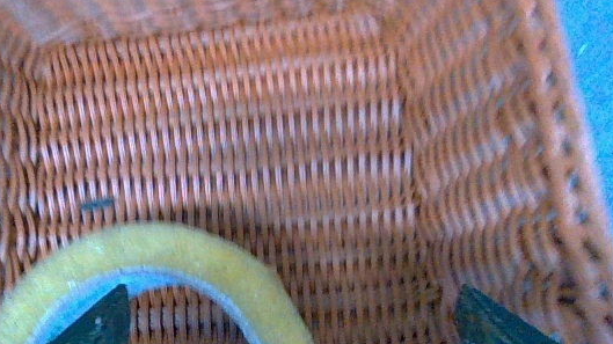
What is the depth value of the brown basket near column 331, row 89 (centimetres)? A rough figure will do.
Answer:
The depth is 21 centimeters.
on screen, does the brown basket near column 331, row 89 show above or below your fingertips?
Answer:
The brown basket near column 331, row 89 appears above the fingertips in the 2D image.
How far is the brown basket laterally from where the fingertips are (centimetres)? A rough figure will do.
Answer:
Approximately 3 centimeters right.
